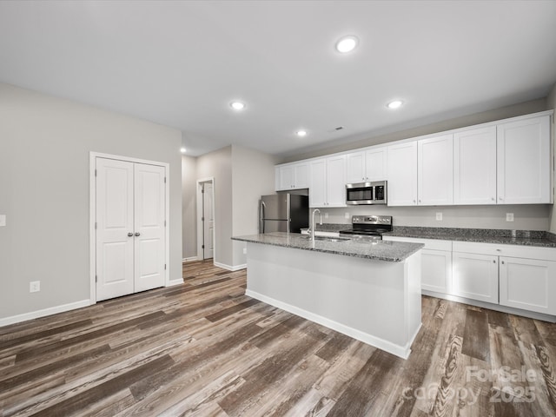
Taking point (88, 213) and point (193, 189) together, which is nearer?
point (88, 213)

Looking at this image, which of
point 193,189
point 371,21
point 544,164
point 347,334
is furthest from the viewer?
point 193,189

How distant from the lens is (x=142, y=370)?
6.10 feet

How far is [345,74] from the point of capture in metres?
2.45

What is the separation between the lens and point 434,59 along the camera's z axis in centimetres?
219

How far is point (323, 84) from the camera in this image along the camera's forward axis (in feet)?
8.73

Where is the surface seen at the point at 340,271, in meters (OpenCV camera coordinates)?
(0.66, 0.66, 2.41)

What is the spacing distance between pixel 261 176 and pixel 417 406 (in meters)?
4.76

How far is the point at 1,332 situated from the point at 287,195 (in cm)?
437

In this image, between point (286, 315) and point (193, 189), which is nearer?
point (286, 315)

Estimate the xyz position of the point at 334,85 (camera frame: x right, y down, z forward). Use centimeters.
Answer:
(66, -142, 268)

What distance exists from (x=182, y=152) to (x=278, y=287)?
13.9ft

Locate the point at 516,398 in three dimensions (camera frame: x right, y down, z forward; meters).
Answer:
(1.59, 1.26, 1.54)

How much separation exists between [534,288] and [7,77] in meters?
6.29

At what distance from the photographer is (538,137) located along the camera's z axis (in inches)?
111

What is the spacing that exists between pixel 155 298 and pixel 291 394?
2.63 metres

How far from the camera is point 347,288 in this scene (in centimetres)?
236

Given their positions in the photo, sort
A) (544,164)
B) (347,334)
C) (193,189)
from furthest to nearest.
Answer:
(193,189) > (544,164) > (347,334)

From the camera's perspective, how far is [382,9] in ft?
5.44

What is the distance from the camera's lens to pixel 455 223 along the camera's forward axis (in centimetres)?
365

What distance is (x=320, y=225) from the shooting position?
528cm

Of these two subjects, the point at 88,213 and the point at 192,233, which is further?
the point at 192,233

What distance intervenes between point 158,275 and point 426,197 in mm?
4540
